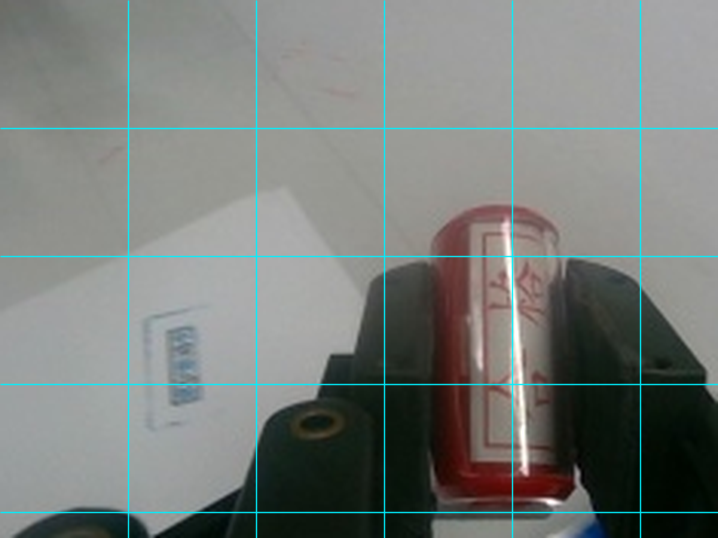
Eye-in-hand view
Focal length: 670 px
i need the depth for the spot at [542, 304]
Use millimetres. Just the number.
95
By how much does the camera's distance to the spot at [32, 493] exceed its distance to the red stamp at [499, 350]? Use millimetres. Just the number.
118
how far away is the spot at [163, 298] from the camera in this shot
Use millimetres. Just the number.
248
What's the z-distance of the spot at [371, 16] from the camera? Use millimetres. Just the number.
338
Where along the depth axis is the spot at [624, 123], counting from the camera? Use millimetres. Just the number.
284
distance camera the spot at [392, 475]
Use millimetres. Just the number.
78
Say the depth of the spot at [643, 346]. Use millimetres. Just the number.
75
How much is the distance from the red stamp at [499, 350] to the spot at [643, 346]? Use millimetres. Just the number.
22
